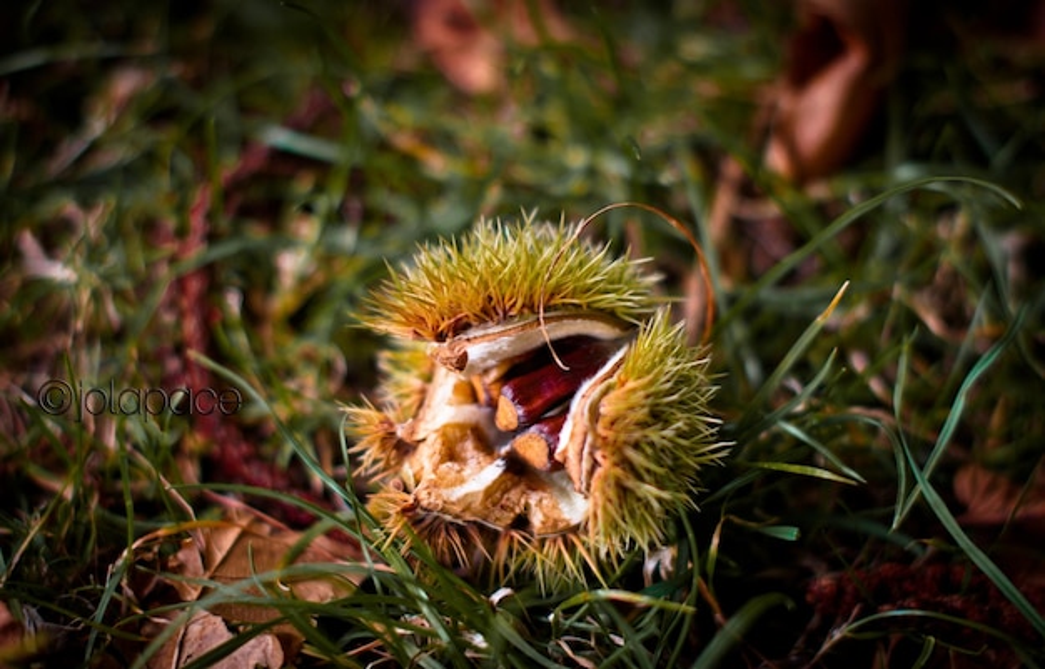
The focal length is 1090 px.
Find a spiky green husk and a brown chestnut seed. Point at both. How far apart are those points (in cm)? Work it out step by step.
Spiky green husk: pixel (508, 282), depth: about 20.1 cm
Brown chestnut seed: pixel (550, 381), depth: about 20.9 cm
Difference in the image plane: about 2.0 cm
Depth difference = 20.9 - 20.1 = 0.8 cm
Straight-line distance = sqrt(difference in the image plane^2 + depth difference^2) = sqrt(2.0^2 + 0.8^2) = 2.2 cm
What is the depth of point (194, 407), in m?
0.269
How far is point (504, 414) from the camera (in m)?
0.210
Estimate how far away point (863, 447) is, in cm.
24.6
